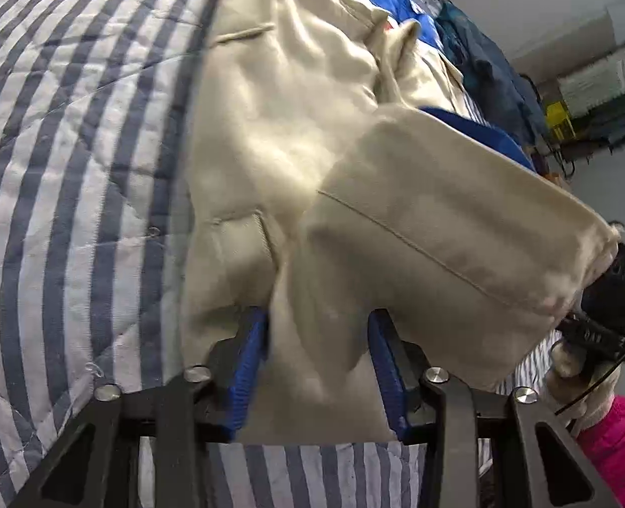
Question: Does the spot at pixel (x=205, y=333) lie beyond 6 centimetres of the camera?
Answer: yes

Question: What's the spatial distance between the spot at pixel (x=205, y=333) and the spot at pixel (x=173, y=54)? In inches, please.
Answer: approx. 6.4 inches

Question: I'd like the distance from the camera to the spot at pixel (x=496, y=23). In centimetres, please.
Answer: approx. 128.9 centimetres

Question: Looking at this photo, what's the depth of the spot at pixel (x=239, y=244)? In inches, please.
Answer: approx. 4.8 inches

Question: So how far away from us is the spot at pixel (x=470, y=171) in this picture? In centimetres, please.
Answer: approx. 9.0 centimetres

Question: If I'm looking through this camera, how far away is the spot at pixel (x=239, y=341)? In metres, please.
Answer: approx. 0.095 metres

